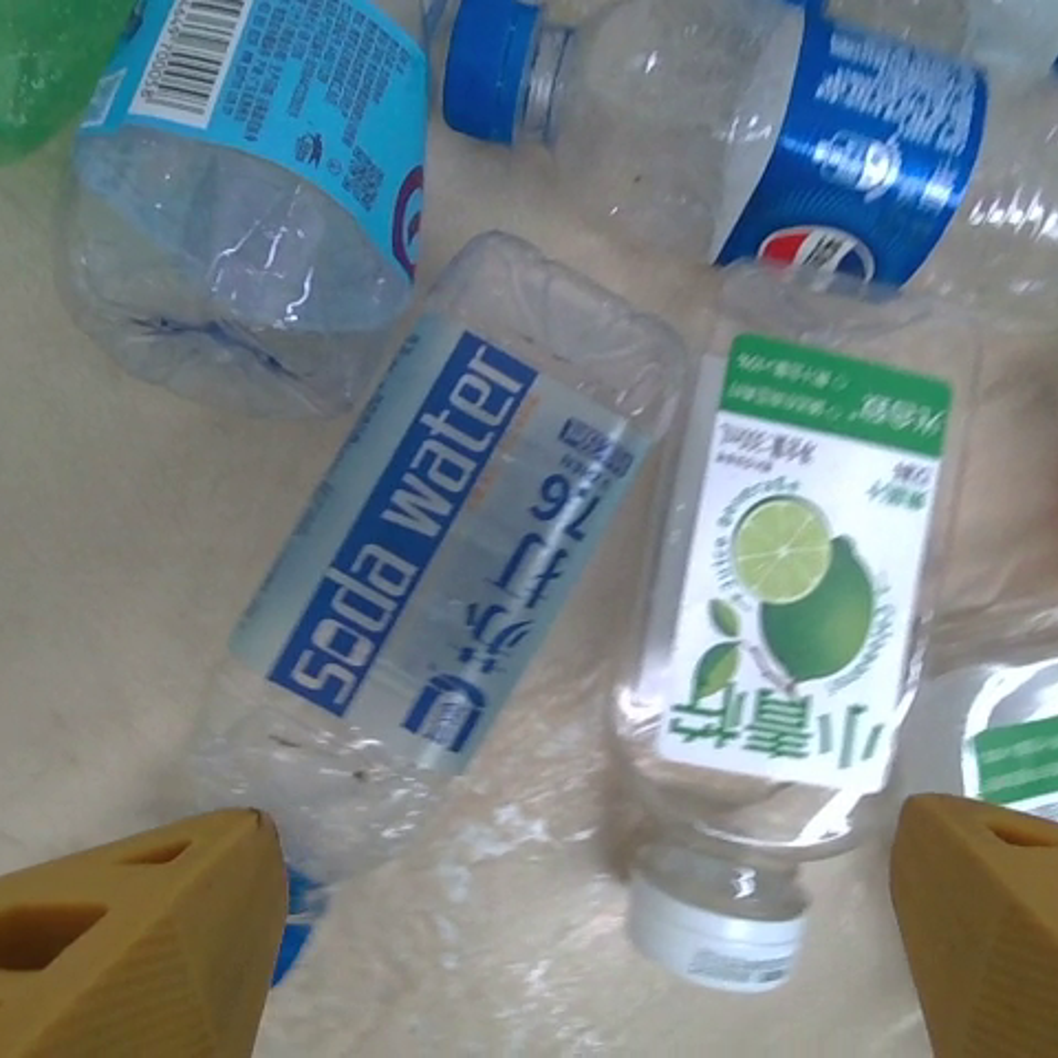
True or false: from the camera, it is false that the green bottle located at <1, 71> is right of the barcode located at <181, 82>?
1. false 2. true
2. true

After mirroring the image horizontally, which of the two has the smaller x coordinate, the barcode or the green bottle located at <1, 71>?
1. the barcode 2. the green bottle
1. the barcode

